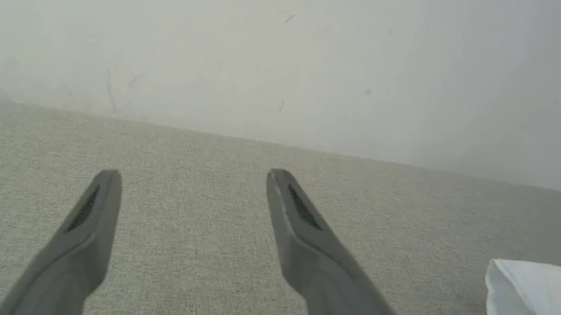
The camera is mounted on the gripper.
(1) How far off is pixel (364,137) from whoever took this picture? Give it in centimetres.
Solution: About 65.1cm from the camera.
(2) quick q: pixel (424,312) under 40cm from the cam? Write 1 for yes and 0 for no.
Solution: 1
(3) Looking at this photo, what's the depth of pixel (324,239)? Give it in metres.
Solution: I'd estimate 0.083m.
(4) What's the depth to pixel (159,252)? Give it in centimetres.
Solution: The camera is 23.4cm from pixel (159,252).
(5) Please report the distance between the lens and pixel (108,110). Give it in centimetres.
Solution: I'd estimate 53.2cm.
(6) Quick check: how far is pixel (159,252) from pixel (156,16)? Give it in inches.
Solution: It comes to 13.9in.
